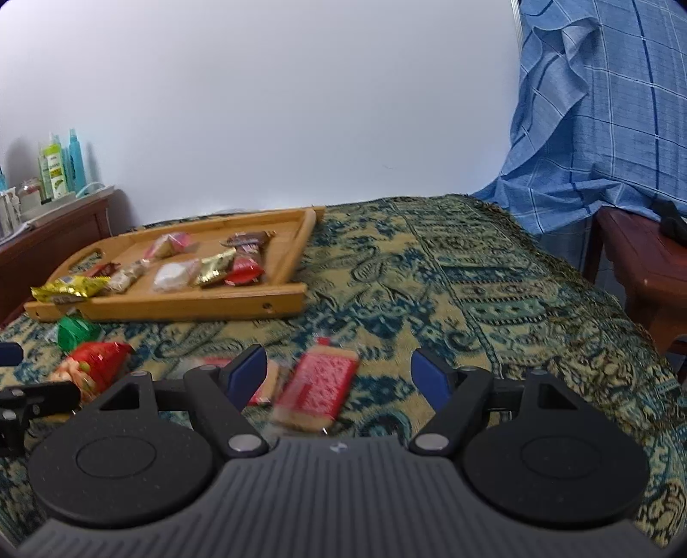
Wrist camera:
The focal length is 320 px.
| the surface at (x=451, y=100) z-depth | 23.2 in |
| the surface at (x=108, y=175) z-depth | 27.2 in |
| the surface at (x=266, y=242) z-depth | 15.7 in |
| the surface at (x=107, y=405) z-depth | 2.5 in |
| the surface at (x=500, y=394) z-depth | 3.2 in |
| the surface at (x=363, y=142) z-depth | 25.4 in |
